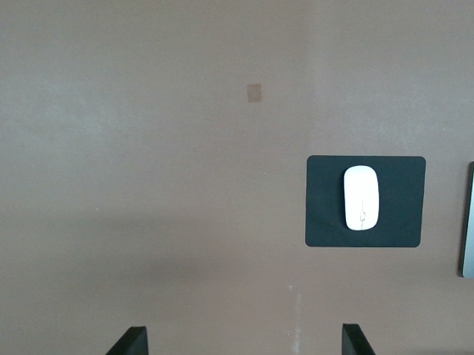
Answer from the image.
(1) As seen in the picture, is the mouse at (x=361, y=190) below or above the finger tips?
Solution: above
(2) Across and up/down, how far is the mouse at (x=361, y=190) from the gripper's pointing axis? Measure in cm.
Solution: 17.0 cm right, 5.6 cm up
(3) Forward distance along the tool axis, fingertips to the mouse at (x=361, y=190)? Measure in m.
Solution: around 0.402 m
